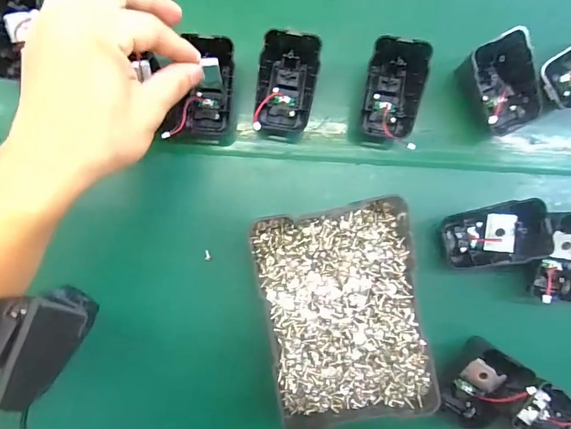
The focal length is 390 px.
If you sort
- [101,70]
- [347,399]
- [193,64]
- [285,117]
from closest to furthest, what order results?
[101,70]
[193,64]
[347,399]
[285,117]

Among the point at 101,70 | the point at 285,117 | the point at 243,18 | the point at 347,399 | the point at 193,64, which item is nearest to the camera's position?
the point at 101,70

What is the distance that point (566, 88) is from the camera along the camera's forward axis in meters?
0.334

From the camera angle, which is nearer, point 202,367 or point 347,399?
point 347,399

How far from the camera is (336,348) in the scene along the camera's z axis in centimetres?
28.6

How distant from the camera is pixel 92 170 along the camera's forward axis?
0.206m

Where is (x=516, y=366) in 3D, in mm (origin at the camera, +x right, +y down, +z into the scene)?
(166, 110, 285)

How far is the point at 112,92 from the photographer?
0.204m

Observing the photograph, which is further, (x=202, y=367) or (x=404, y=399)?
(x=202, y=367)

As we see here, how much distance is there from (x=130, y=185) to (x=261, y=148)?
0.378 ft

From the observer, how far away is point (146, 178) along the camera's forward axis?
0.334 meters

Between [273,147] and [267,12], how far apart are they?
0.218m

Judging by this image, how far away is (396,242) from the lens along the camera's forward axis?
0.966 feet

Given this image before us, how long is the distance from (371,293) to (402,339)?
3.8cm

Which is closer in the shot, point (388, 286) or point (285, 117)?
point (388, 286)

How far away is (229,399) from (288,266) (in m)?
0.144

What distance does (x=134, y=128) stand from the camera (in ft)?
0.720

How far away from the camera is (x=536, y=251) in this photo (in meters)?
0.290

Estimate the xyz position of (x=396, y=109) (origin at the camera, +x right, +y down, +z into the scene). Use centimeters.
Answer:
(8.7, -8.2, 32.3)

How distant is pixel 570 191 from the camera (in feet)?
1.077

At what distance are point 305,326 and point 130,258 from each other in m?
0.168

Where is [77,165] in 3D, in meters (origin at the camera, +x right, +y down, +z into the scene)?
(-0.107, -0.025, 0.199)

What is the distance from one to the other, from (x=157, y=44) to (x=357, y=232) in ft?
0.591
